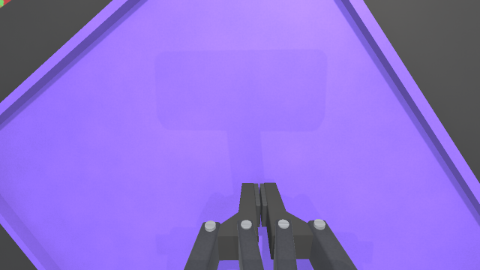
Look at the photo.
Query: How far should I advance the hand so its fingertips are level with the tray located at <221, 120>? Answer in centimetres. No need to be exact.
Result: 2
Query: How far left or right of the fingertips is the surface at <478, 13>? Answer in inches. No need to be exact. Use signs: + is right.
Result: 4
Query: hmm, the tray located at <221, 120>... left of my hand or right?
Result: left
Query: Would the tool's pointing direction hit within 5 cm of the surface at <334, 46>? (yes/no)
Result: No
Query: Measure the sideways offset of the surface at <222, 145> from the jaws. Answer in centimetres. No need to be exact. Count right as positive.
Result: -2
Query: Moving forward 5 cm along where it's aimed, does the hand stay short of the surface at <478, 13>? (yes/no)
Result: No
